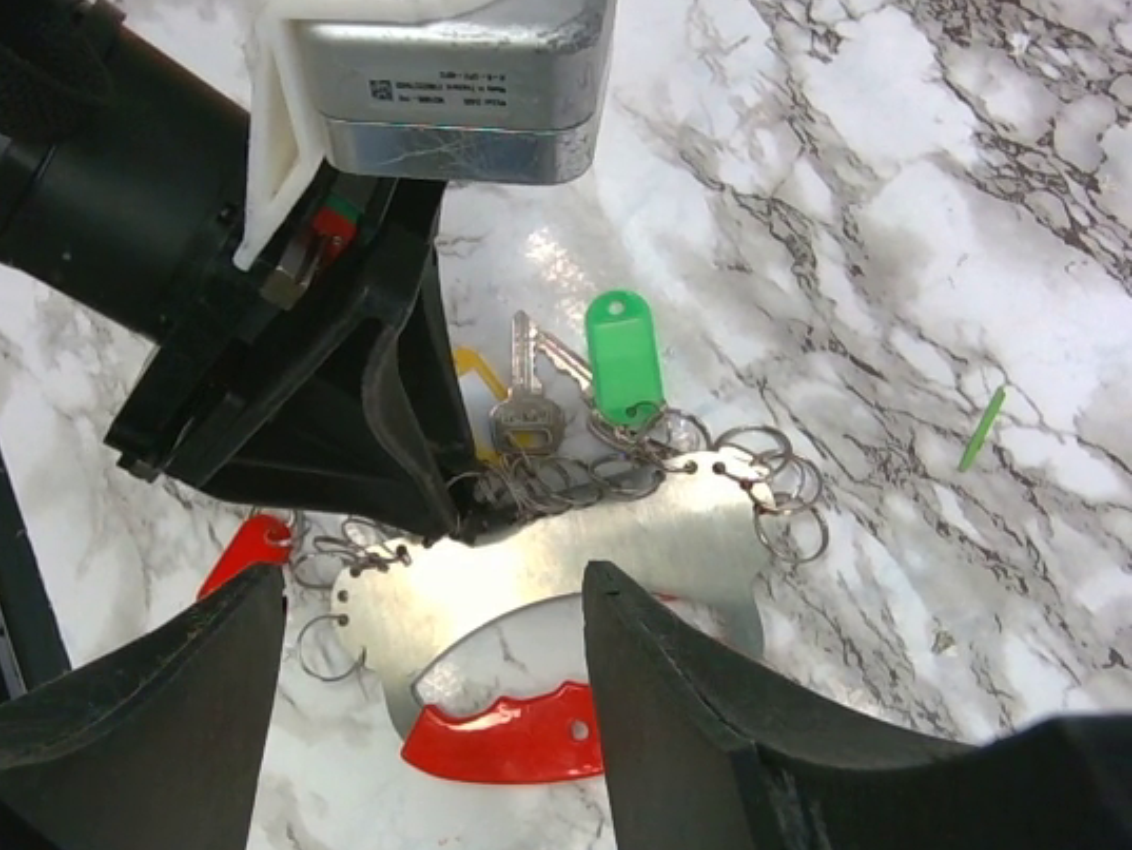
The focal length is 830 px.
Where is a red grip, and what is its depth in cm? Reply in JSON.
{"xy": [538, 741], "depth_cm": 26.2}
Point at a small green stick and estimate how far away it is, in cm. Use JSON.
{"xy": [998, 399], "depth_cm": 24.7}
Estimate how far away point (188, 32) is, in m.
0.363
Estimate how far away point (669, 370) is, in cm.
27.7
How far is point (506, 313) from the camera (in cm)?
29.6
